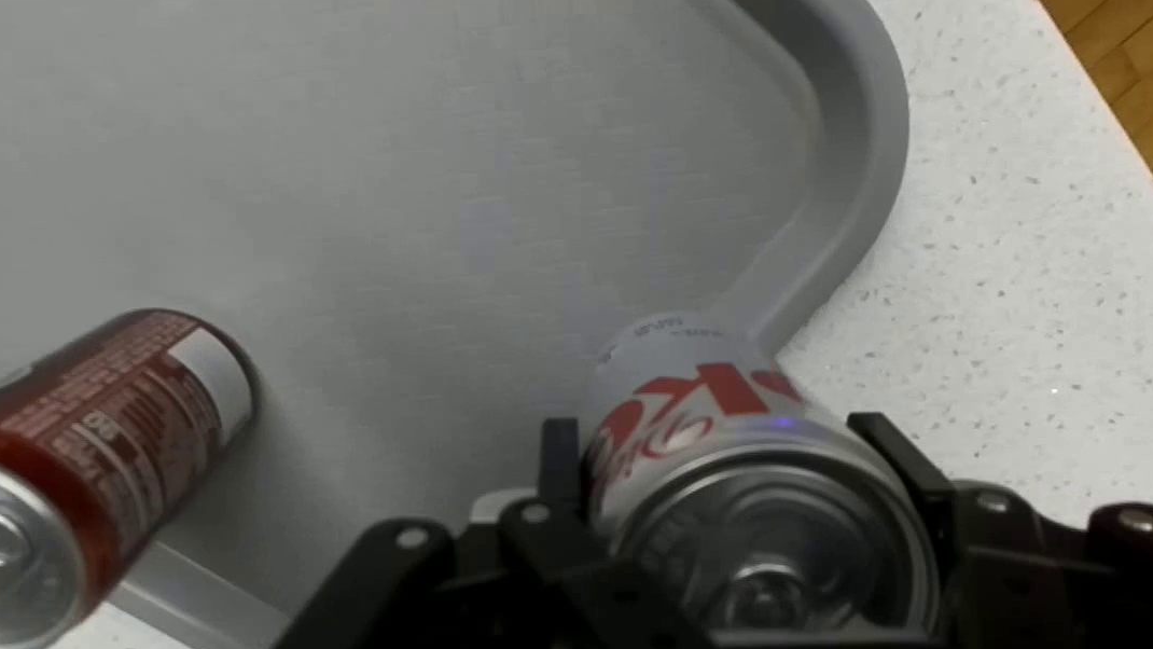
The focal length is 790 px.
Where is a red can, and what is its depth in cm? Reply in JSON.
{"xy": [29, 488], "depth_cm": 16.5}
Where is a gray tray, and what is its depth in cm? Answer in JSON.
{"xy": [421, 181], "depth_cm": 24.5}
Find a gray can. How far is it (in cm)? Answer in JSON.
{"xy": [752, 505], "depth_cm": 12.9}
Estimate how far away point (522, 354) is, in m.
0.267
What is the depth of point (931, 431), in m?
0.281
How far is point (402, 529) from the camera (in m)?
0.120
